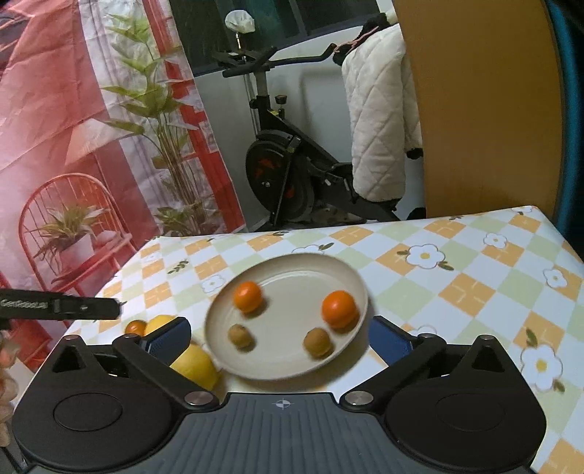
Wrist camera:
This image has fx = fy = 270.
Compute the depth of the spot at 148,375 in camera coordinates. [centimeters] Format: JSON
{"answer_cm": 6.3}
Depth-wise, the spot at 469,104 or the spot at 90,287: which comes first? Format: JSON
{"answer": "spot at 469,104"}
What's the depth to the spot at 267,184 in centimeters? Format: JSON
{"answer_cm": 137.9}
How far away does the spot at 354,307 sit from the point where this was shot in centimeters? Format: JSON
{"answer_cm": 27.2}
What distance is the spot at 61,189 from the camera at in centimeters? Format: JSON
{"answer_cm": 70.2}
